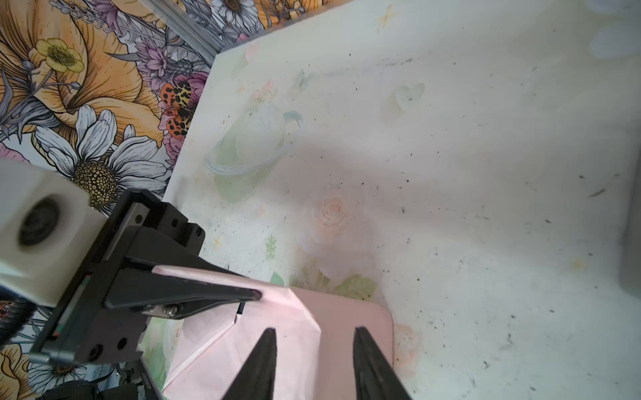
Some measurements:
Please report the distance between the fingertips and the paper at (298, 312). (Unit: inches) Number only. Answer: 1.5
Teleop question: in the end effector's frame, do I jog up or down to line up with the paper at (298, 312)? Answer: down
